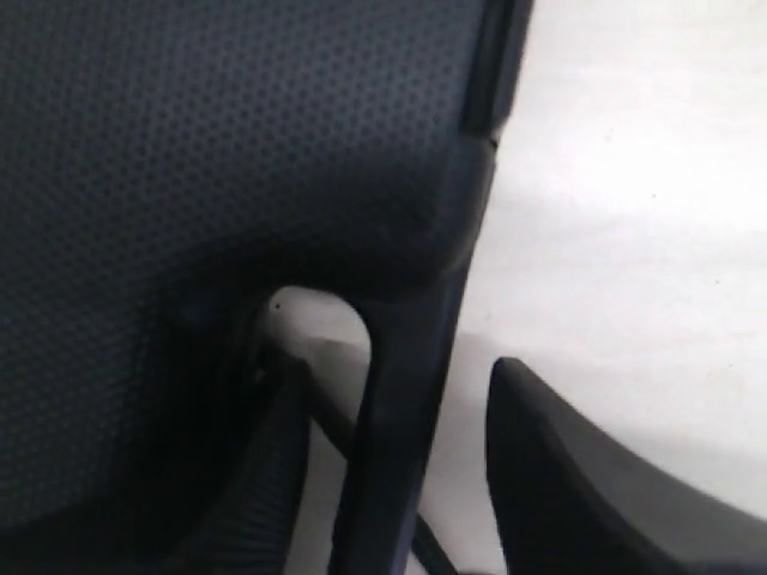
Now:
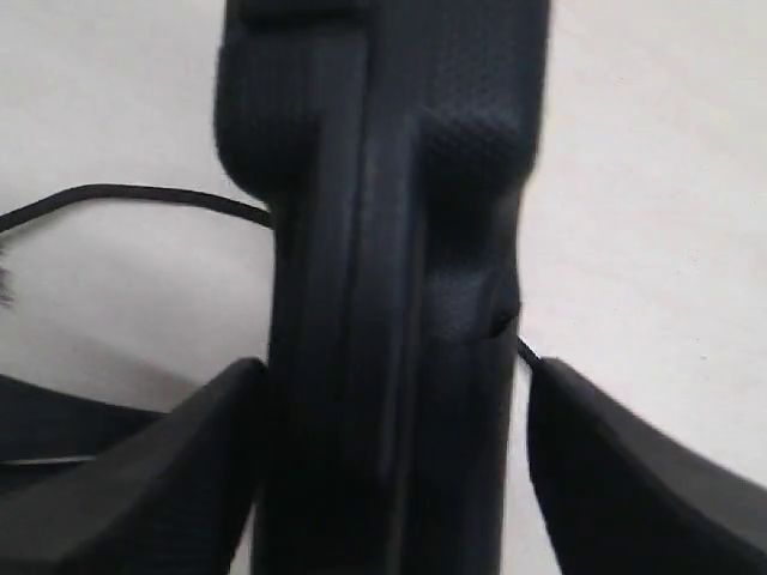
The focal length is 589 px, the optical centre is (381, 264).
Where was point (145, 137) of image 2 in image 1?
out of view
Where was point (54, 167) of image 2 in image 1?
out of view
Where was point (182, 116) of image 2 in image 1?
out of view
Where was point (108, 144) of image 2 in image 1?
out of view
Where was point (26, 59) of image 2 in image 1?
out of view
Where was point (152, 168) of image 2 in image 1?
out of view
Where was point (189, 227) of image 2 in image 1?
out of view
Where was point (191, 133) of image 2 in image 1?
out of view
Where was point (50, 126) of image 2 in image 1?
out of view
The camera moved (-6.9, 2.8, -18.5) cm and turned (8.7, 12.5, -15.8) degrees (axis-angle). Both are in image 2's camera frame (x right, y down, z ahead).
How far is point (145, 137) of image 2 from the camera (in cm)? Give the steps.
Match in image 1: out of view, so can't triangulate
Depth by eye ≈ 26.8 cm
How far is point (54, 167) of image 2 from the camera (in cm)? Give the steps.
Match in image 1: out of view, so can't triangulate
Depth by eye ≈ 26.1 cm
